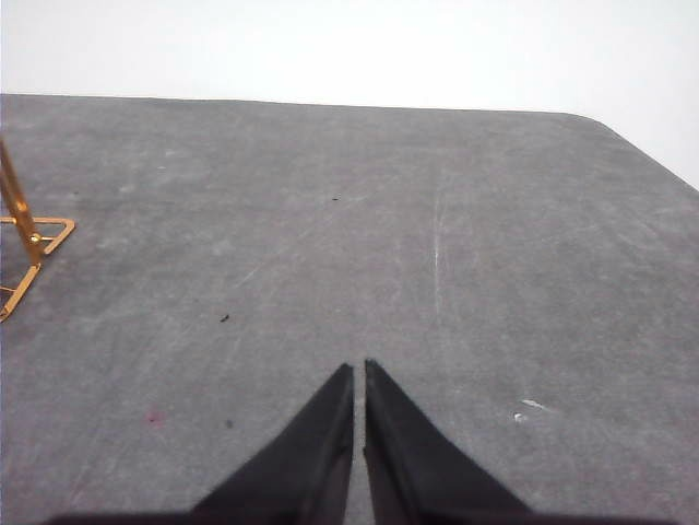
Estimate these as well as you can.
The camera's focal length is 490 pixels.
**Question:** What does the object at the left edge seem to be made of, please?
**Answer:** It seems to be made of metal.

**Question:** Please give distance of the point @ (24, 234) from point (365, 337).
**Answer:** About 23.0 centimetres

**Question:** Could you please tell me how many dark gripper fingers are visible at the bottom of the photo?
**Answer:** There are two dark gripper fingers.

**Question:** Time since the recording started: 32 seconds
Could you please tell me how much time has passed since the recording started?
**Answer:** 32 seconds

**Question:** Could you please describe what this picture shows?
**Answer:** The picture shows a mostly empty, scuffed grey surface against a white background, with part of an orange-gold frame at the left edge and dark gripper fingers at the bottom.

